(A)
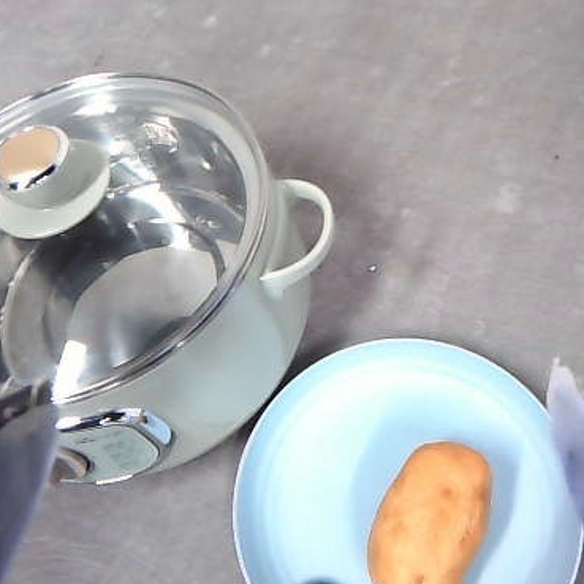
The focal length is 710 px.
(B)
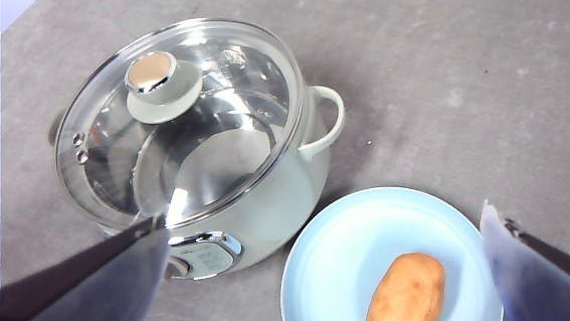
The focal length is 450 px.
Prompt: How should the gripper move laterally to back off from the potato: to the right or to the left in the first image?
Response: left

